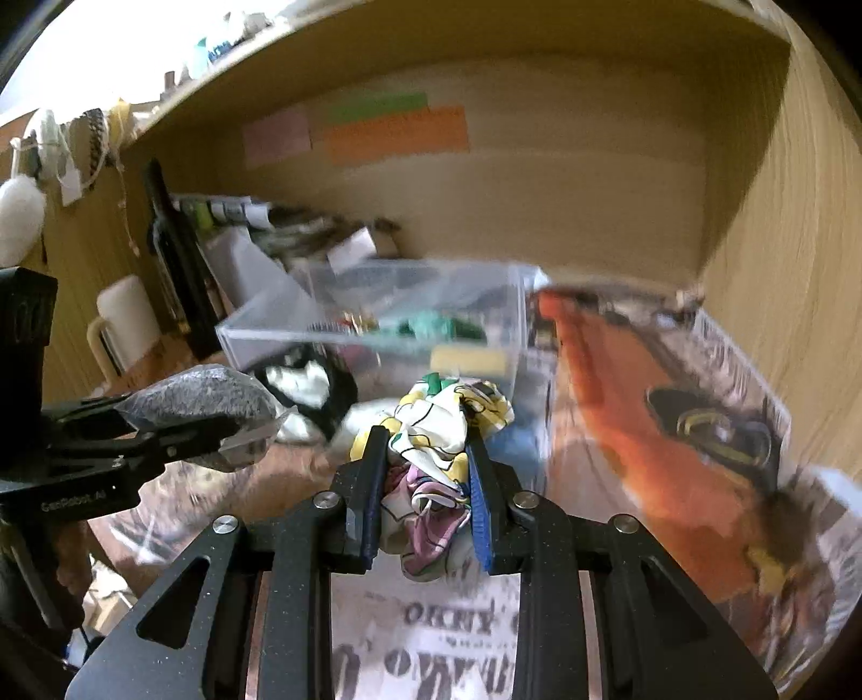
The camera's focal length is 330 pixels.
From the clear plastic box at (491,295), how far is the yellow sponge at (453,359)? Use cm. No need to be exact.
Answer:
19 cm
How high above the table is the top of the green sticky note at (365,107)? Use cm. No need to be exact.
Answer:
29 cm
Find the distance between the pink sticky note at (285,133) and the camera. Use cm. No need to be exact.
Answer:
40 cm
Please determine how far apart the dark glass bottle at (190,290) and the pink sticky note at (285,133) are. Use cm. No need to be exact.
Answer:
28 cm
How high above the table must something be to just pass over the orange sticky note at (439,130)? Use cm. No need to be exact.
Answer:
25 cm
